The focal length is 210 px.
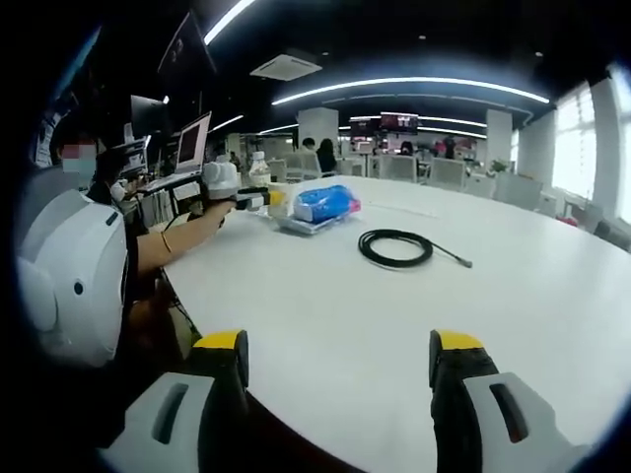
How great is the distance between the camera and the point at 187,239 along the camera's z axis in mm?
327

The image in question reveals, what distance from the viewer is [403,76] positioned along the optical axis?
297.3 centimetres

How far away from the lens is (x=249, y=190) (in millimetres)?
469

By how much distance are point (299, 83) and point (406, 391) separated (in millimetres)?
5301

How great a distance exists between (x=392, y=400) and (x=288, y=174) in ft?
12.22

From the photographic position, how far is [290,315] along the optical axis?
0.729 feet

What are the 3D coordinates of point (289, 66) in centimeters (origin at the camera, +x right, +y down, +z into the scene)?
(-77.6, -304.7, 263.8)

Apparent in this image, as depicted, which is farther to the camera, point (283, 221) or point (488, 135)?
point (488, 135)

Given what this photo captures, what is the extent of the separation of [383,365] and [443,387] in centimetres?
10.8

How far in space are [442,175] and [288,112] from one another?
14.640 feet

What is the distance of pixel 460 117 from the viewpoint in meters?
4.18

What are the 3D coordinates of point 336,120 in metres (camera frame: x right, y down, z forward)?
(0.081, -3.266, 5.014)

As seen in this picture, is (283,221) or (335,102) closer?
(283,221)

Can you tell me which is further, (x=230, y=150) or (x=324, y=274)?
(x=230, y=150)

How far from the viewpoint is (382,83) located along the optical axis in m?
3.83

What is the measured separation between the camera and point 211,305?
22.5 cm

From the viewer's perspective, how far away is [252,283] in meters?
0.28

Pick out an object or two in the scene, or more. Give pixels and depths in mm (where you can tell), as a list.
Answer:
- snack bag (321, 203): 458 mm
- cable (397, 247)
